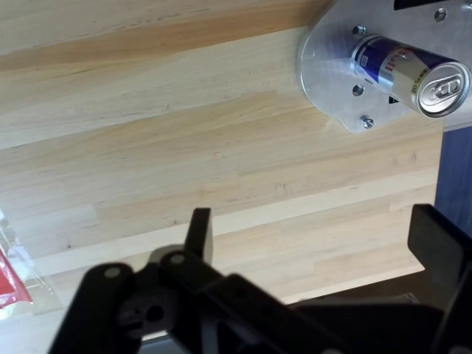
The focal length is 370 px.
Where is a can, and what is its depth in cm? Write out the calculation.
Location: (425, 79)
Opposite edges: (401, 101), (418, 49)
Span in pixels = sqrt((418 - 401)^2 + (101 - 49)^2) = 55 px
Real span: about 5.2 cm
Distance = focal length * real span / span in pixels = 370 * 5.2 / 55 = 35.0 cm
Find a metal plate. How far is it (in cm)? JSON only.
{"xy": [452, 37], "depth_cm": 44.9}
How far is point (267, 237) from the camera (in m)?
0.570
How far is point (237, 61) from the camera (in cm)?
43.2
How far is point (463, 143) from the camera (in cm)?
131.7
